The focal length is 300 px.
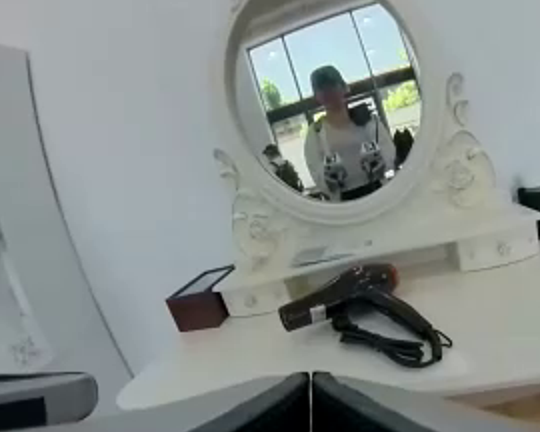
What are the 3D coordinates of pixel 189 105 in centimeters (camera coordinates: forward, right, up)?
(78.3, -21.9, 29.4)

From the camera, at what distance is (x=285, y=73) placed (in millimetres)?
710

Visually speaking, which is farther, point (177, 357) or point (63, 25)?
point (63, 25)

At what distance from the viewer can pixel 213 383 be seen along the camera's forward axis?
0.469m

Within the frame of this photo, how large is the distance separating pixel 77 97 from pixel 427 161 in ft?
3.589

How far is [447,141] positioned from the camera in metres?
0.576

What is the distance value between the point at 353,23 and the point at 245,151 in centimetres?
40.2

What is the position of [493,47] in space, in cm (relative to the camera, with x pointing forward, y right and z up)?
(52.3, 48.9, 39.4)

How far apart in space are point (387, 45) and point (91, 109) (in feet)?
2.976

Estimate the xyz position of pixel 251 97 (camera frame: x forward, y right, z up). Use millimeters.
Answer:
(743, -52, 300)

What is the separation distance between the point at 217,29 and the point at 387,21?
1.370ft

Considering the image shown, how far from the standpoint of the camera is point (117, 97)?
0.869m

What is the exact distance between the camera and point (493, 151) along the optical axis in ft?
1.842

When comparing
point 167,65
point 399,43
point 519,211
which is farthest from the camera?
point 167,65

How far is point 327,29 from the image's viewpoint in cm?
65.4

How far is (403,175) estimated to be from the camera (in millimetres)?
621

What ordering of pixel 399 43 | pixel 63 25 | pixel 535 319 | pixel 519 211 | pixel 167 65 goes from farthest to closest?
pixel 63 25, pixel 167 65, pixel 399 43, pixel 519 211, pixel 535 319

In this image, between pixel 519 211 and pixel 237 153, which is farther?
pixel 237 153

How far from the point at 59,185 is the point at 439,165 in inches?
49.39

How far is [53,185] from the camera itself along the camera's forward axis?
1.049 meters

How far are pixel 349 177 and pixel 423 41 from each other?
0.352 meters

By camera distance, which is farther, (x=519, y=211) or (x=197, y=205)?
(x=197, y=205)

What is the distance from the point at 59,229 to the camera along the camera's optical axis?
1038 mm
